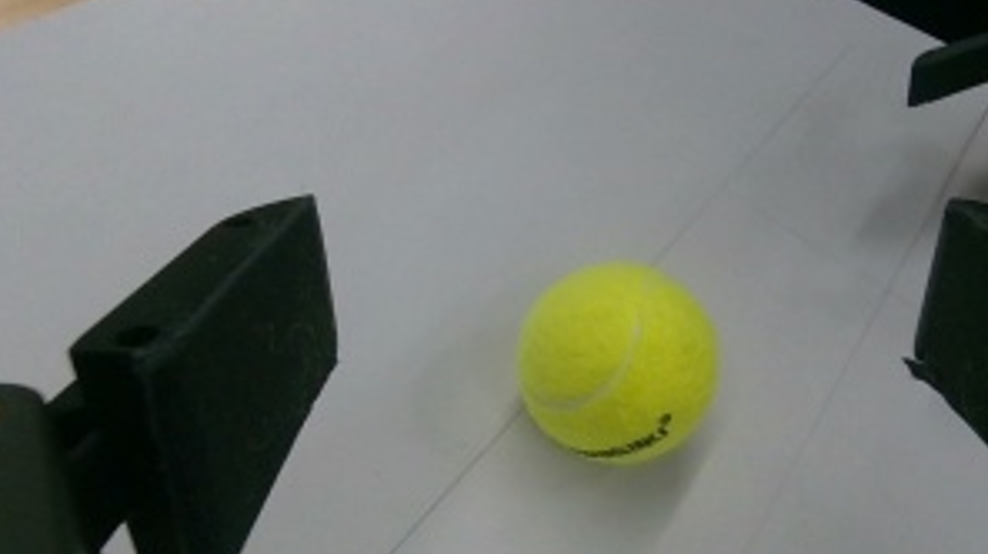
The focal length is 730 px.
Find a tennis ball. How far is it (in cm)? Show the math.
Pixel: (619, 342)
Opposite edges: (617, 261), (617, 462)
Span in pixels = 462 - 261 = 201 px
Real span ≈ 6.3 cm
Depth = focal length × real span / span in pixels = 730 × 6.3 / 201 = 22.9 cm
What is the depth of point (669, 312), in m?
0.223
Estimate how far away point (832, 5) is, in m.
0.510
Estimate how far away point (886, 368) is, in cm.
31.2
